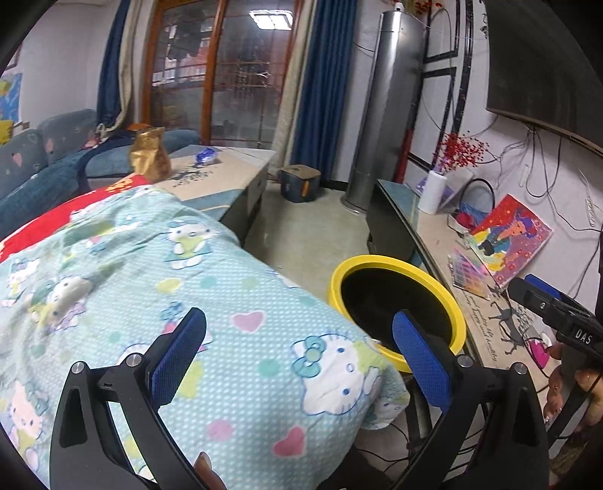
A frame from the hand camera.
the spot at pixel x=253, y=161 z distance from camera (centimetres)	125.5
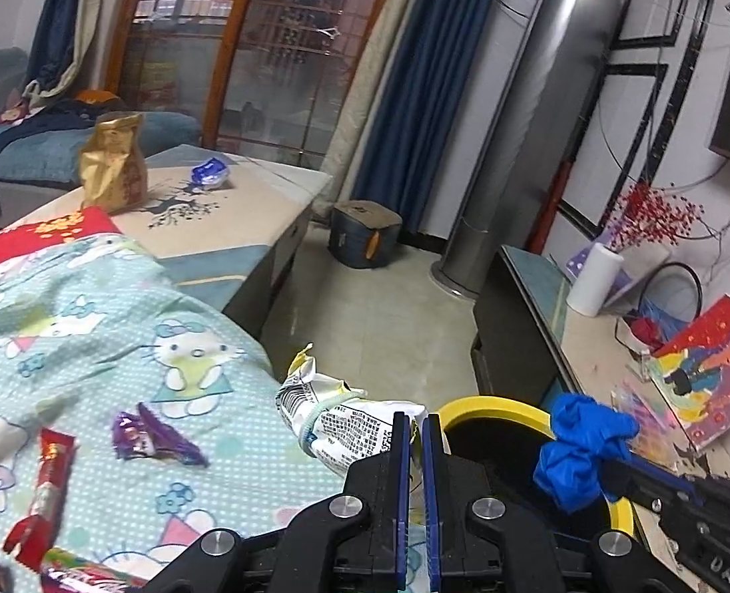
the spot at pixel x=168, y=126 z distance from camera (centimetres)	174.0
